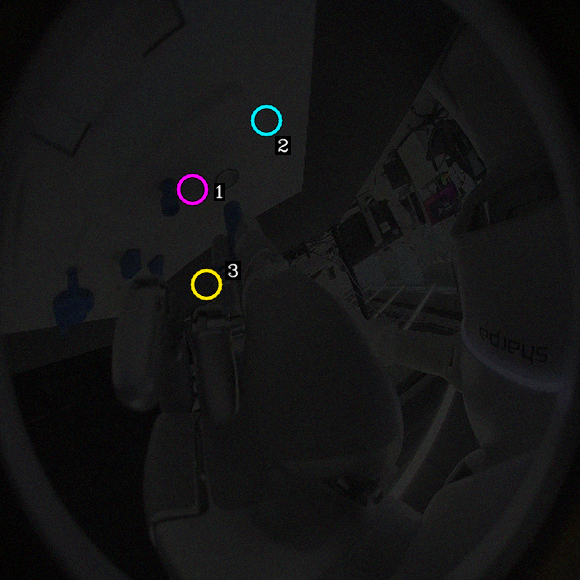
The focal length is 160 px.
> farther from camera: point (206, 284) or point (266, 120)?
Point (206, 284)
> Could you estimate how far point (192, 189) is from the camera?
About 4.6in
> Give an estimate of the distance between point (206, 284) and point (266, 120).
About 15.0in
